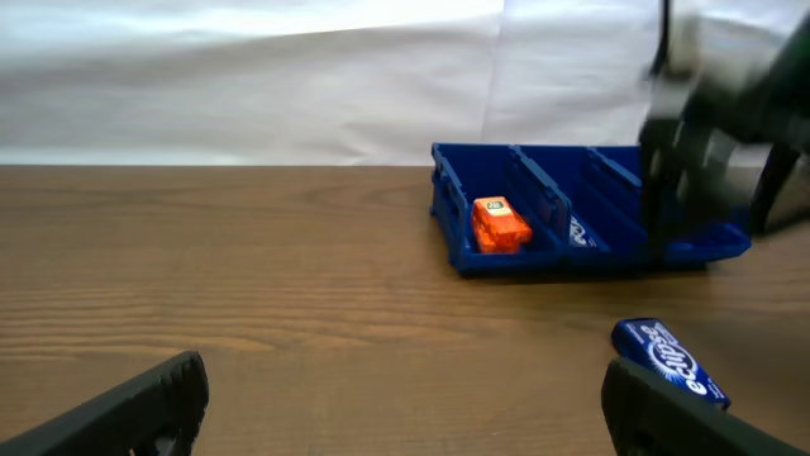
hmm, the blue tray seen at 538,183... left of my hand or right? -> Right.
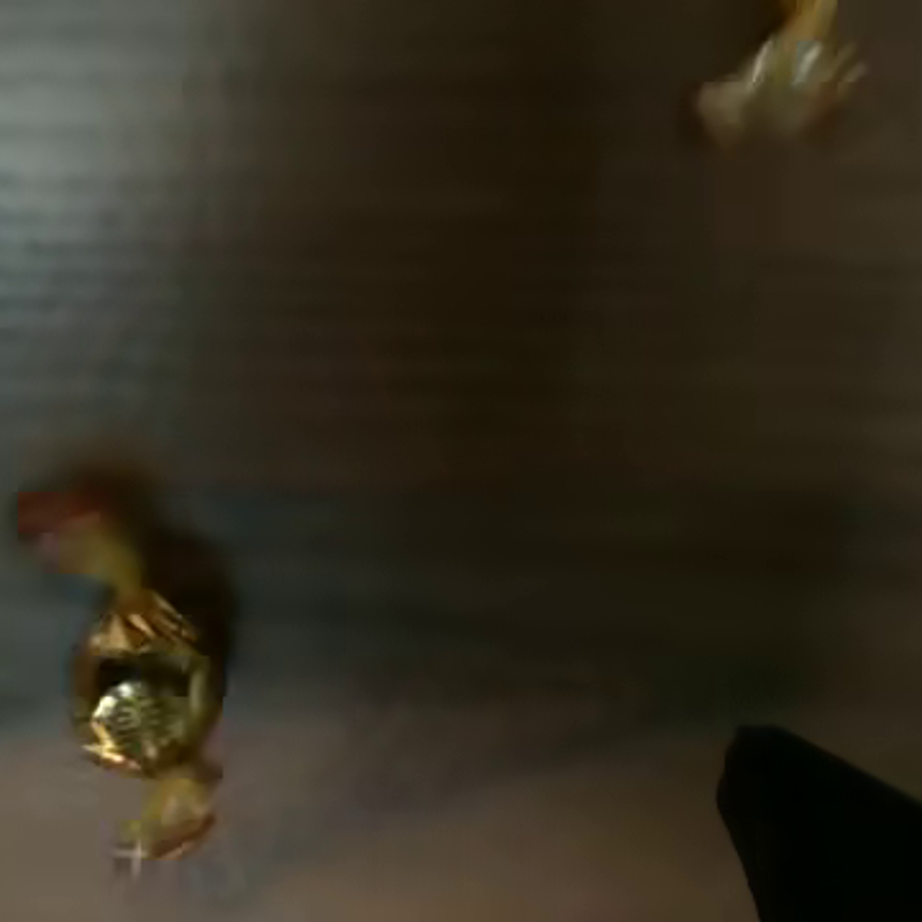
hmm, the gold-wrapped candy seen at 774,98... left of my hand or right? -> Right.
